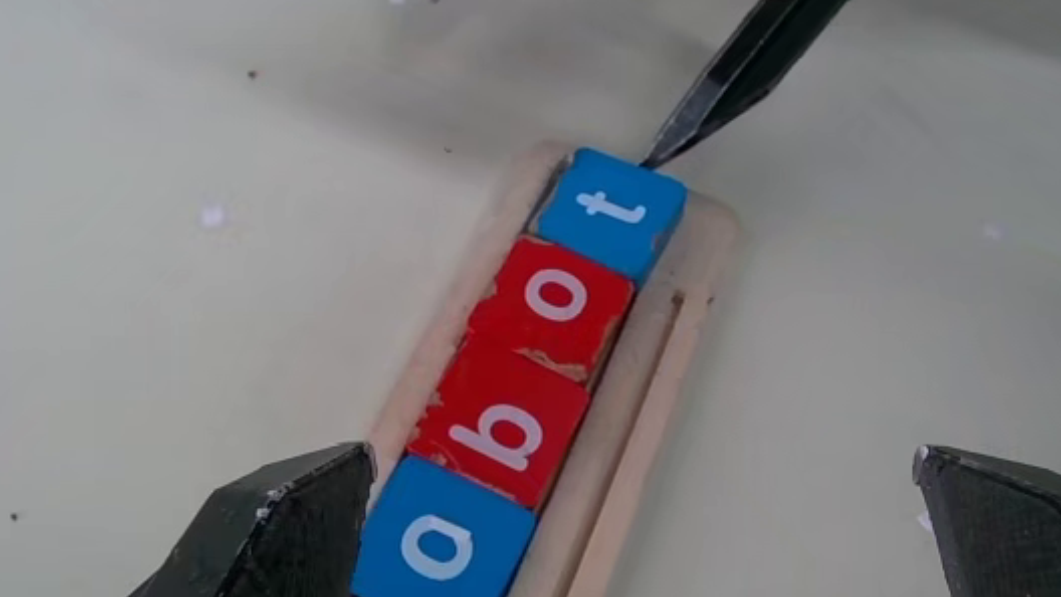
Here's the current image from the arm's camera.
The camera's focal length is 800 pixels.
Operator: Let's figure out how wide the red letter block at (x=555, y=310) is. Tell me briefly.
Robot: The width of the red letter block at (x=555, y=310) is 0.031 m.
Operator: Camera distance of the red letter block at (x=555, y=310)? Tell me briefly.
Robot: The z-distance from the camera to the red letter block at (x=555, y=310) is 0.191 m.
